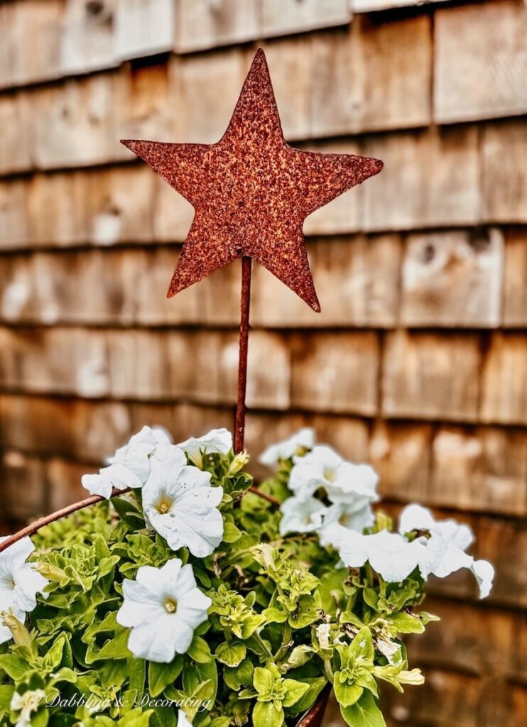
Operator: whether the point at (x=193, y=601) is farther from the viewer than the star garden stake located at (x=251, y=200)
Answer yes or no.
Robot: no
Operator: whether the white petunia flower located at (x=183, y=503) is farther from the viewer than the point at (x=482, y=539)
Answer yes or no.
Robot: no
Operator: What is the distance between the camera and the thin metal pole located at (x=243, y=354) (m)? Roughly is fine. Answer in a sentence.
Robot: Looking through the camera, the thin metal pole located at (x=243, y=354) is about 0.68 meters away.
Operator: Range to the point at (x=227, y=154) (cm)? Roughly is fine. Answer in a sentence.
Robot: The distance from the camera to the point at (x=227, y=154) is 67 centimeters.
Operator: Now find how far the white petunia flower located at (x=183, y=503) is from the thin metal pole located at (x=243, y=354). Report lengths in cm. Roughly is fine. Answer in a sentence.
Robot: The 3D distance between the thin metal pole located at (x=243, y=354) and the white petunia flower located at (x=183, y=503) comes to 14 centimeters.
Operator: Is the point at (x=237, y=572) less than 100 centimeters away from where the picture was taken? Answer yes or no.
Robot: yes
